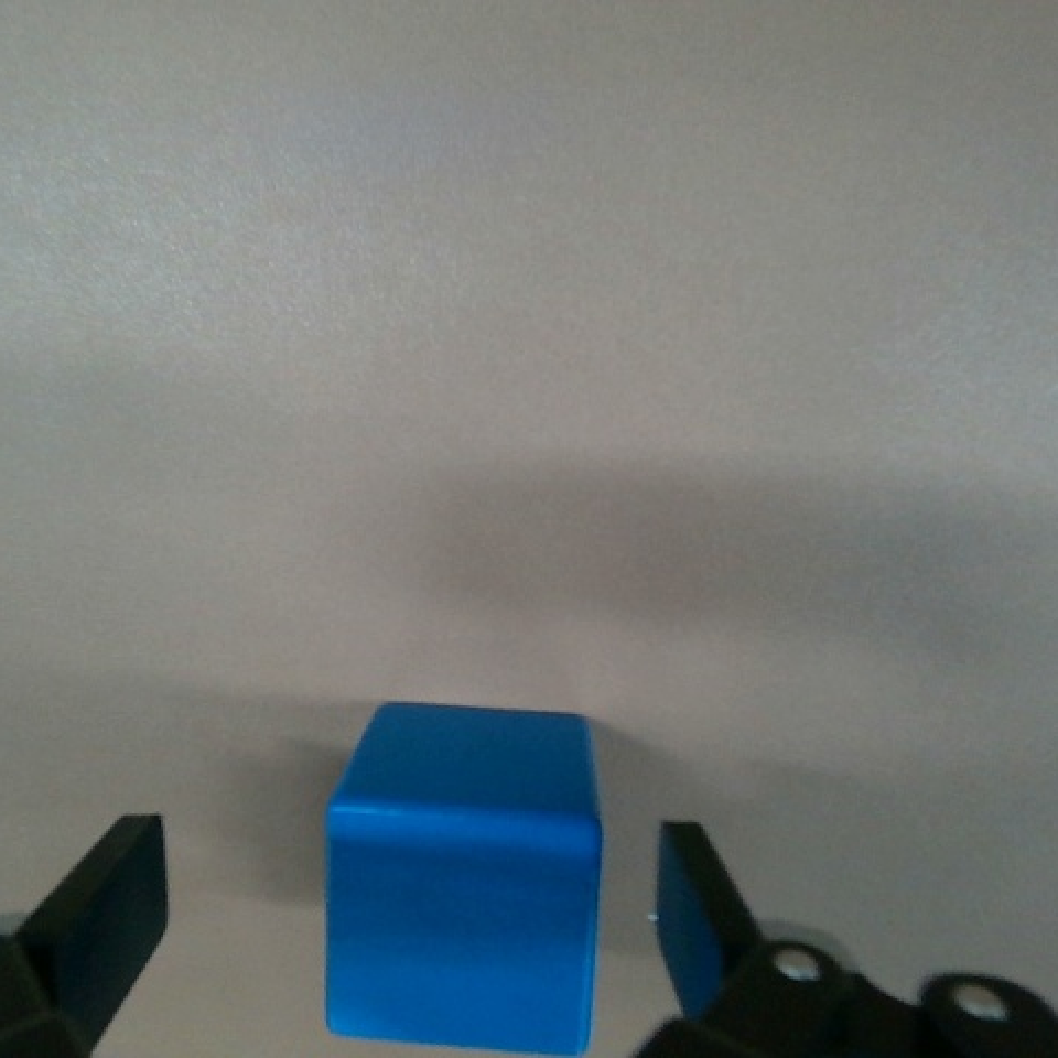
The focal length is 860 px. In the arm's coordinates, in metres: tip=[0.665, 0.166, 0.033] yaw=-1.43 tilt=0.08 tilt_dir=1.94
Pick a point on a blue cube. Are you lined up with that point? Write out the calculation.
Blue cube: at (463, 832)
Spot straight below the gripper: (421, 842)
Offset right in the picture ≈ 0.009 m
Offset up in the picture ≈ 0.010 m
Picture right, in the arm's axes = (cos(yaw), sin(yaw)) = (cos(-1.43), sin(-1.43)) = (0.140, -0.990)
Picture up, in the arm's axes = (-sin(yaw), cos(yaw)) = (0.990, 0.140)
Move = offset right × picture right + offset up × picture up = 0.009 × (0.140, -0.990) + 0.010 × (0.990, 0.140) = (0.011, -0.008) m
Target = tip + move = (0.665, 0.166) + (0.011, -0.008) = (0.676, 0.158) m
Distance to move = √(0.011² + (-0.008)²) = 0.014 m
Lined up (within 0.02 m)? 0.014 < 0.02, so yes
